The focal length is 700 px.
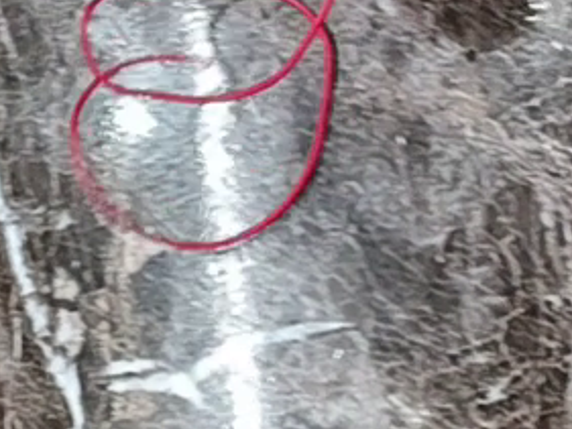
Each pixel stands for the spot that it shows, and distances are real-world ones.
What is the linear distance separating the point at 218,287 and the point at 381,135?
5.8 cm

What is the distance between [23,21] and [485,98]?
158mm

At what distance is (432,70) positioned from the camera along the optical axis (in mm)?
170

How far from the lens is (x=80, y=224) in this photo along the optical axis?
201 mm

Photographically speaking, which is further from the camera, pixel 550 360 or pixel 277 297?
pixel 277 297

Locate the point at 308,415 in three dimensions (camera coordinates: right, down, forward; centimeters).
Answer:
(0.6, 5.0, 16.7)

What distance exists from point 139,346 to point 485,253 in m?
0.095

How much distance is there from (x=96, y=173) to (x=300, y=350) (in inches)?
3.21

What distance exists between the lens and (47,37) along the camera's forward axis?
22.0 cm

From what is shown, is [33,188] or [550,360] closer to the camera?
[550,360]

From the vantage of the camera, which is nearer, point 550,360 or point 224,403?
point 550,360

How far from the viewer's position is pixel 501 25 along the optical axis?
165 mm

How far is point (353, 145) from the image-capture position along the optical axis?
17.5cm

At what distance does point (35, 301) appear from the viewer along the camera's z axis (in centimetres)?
20.3

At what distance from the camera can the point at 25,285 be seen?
0.674 ft

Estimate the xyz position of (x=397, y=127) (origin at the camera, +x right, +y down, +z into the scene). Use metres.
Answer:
(0.028, -0.022, 0.171)

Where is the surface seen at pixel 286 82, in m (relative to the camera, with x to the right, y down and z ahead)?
(0.000, -0.035, 0.185)

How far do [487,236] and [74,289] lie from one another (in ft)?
0.385

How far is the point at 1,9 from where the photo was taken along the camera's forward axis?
23.2 centimetres

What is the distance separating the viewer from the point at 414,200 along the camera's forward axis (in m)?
0.167

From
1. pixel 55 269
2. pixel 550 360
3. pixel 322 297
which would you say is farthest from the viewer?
pixel 55 269

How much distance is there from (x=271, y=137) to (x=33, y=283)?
87 mm

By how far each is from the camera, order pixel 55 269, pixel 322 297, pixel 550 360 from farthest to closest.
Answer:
pixel 55 269
pixel 322 297
pixel 550 360
